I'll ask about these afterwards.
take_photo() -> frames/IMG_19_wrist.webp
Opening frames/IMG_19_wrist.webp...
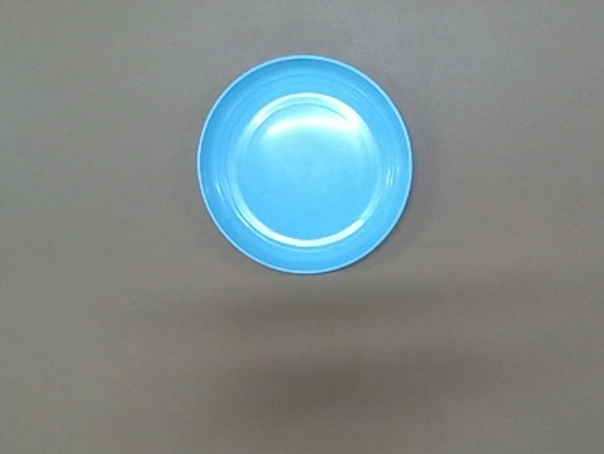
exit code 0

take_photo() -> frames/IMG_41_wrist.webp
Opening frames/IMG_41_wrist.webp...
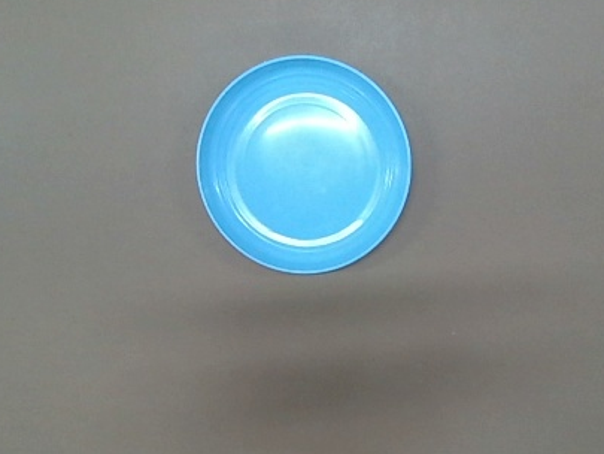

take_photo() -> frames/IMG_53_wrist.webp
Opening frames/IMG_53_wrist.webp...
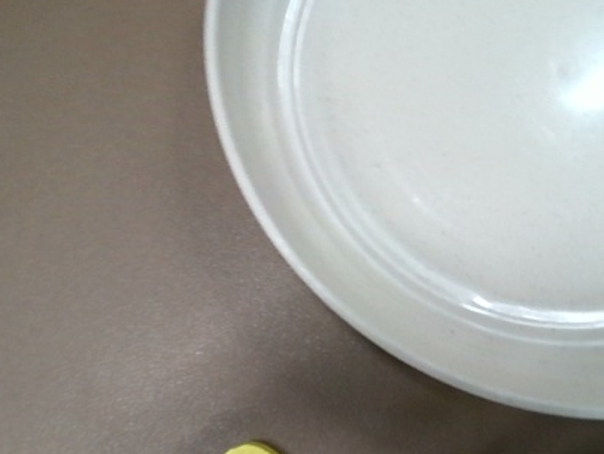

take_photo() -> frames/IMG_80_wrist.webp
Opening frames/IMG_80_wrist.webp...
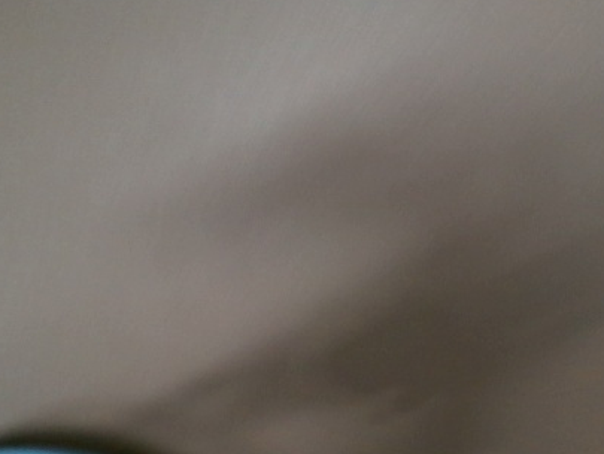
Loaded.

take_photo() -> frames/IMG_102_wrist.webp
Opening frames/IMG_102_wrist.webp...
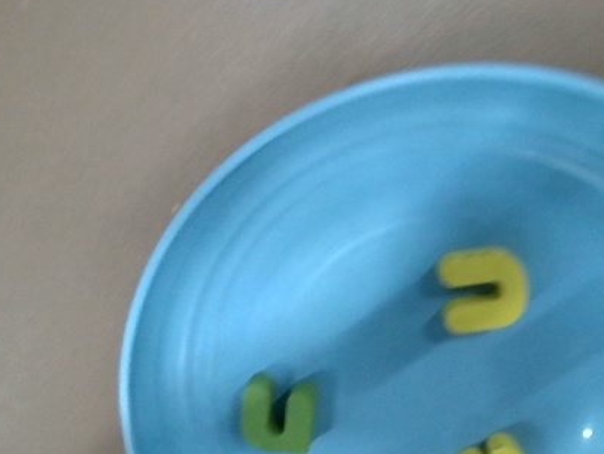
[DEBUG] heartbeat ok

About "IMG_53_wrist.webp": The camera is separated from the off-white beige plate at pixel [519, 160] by 167 mm.
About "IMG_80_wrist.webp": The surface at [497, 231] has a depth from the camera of 214 mm.
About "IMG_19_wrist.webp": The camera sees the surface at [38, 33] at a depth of 567 mm.
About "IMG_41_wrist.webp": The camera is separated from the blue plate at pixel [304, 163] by 553 mm.
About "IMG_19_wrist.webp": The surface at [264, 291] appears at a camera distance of 578 mm.
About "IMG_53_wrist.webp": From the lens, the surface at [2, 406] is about 161 mm away.
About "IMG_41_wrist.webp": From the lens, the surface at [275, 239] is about 559 mm away.
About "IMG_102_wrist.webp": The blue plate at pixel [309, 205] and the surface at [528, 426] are 97 mm apart.
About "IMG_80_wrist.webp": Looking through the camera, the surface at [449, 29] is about 203 mm away.
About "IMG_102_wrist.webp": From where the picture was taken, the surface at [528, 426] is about 173 mm away.
